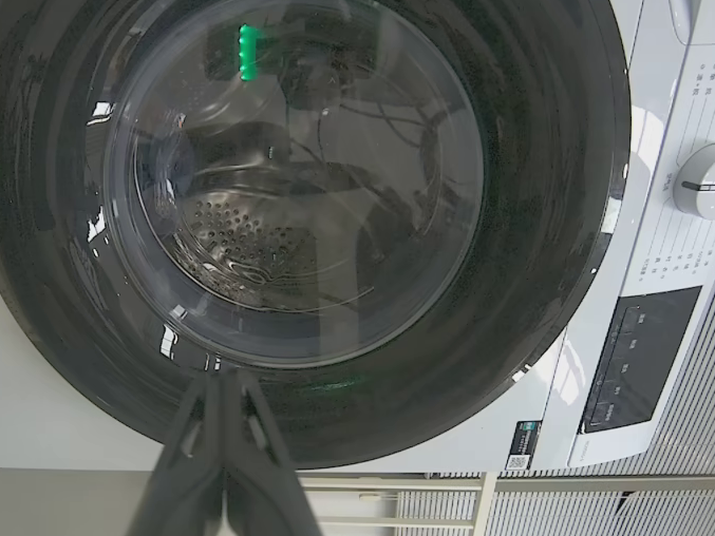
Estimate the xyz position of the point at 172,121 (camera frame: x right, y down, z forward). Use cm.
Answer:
(-13.5, -10.9, 36.7)

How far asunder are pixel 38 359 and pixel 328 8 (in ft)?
1.237

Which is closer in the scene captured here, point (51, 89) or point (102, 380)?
point (51, 89)

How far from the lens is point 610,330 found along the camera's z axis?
454 millimetres

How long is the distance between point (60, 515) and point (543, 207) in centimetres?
87.3

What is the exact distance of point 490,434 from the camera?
0.486 metres

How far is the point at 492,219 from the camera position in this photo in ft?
1.298

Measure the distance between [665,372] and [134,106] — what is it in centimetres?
47.7

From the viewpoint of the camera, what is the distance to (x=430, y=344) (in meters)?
0.420

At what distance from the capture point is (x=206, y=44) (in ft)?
1.144

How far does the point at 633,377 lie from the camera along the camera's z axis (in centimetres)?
47.8

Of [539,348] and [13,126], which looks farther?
[539,348]

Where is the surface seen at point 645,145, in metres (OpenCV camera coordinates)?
(0.189, -0.082, 0.395)

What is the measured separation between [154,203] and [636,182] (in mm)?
346

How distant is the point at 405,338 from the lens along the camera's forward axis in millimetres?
424

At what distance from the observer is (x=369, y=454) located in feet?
1.400

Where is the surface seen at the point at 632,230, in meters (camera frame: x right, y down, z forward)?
(0.192, -0.026, 0.419)

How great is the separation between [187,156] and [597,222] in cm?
28.6

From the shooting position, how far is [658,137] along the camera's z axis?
39.5 centimetres

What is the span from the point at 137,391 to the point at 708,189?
43.3 cm
